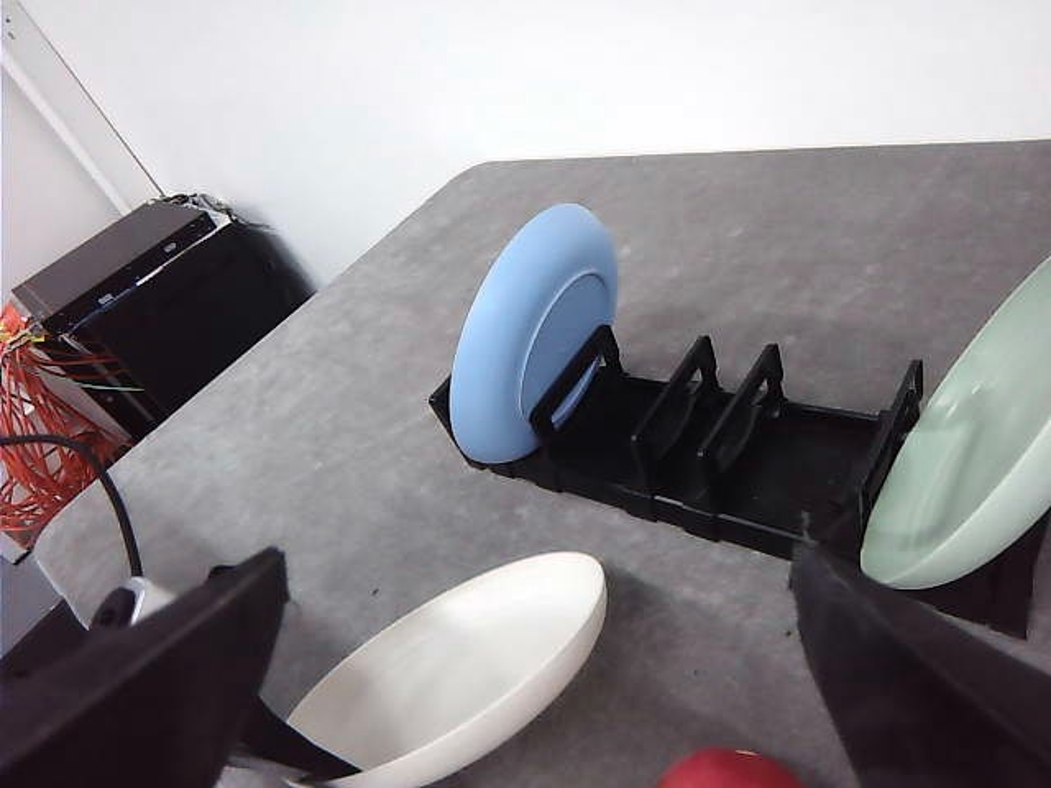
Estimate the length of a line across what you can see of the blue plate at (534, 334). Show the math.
True size: about 18.5 cm
Edges: (458, 447), (599, 221)
Apparent size = sqrt((599 - 458)^2 + (447 - 221)^2) = 266 px
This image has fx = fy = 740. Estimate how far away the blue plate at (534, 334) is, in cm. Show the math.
Depth = focal length * true size / apparent size = 740 * 18.5 / 266 = 51.5 cm
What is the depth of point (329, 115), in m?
1.274
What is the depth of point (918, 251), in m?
0.606
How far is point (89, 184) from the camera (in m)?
2.006
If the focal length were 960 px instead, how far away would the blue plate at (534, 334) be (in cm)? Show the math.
Depth = focal length * true size / apparent size = 960 * 18.5 / 266 = 66.8 cm
